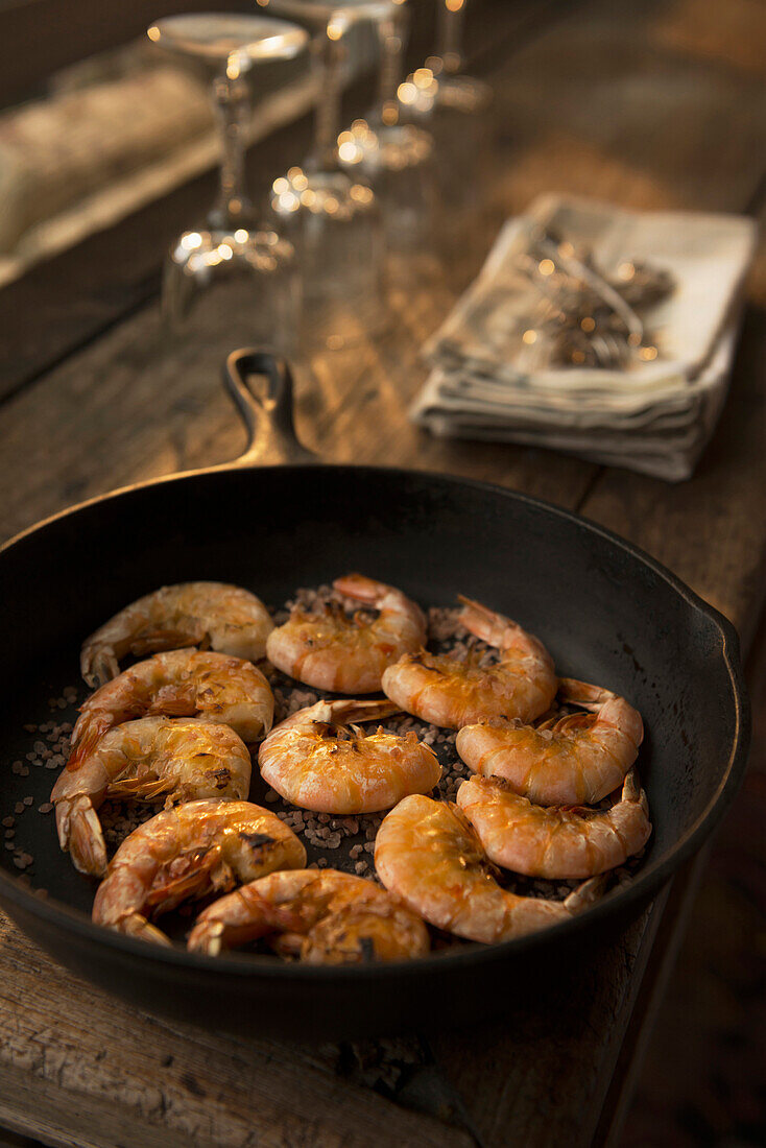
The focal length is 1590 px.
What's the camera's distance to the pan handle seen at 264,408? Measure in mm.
834
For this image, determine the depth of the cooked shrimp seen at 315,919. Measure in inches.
24.0
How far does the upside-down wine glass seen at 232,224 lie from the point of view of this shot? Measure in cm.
94.1
